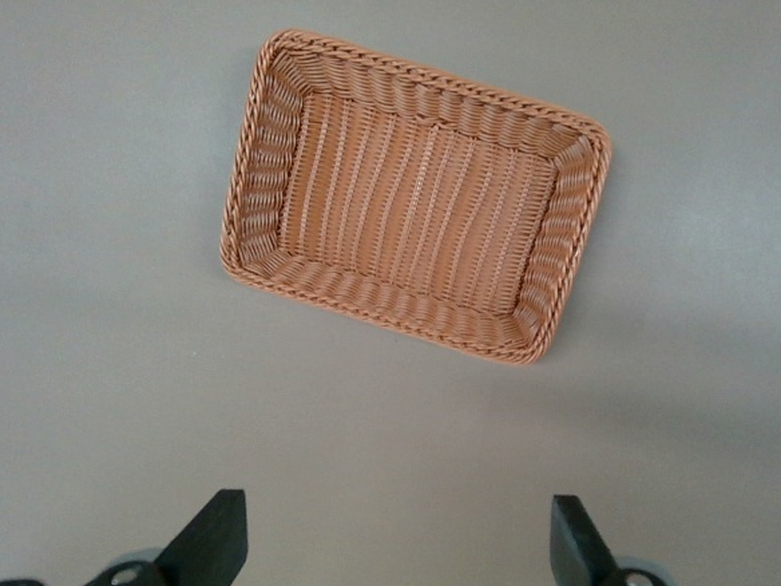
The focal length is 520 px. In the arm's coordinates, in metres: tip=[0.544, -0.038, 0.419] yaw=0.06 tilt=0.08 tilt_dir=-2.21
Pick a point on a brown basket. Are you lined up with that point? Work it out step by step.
Brown basket: pixel (415, 200)
Where the gripper would land: (440, 334)
Gap right in the picture ~ -0.026 m
Gap up in the picture ~ 0.137 m
Picture right, in the arm's axes = (cos(yaw), sin(yaw)) = (cos(0.06), sin(0.06)) = (0.998, 0.060)
Picture up, in the arm's axes = (-sin(yaw), cos(yaw)) = (-0.060, 0.998)
Move = gap right * picture right + gap up * picture up = -0.026 * (0.998, 0.060) + 0.137 * (-0.060, 0.998) = (-0.034, 0.135) m
Target = tip + move = (0.544, -0.038) + (-0.034, 0.135) = (0.510, 0.097) m
Length of the move = sqrt((-0.034)**2 + 0.135**2) = 0.139 m
Lined up (within 0.02 m)? 0.139 >= 0.02, so no
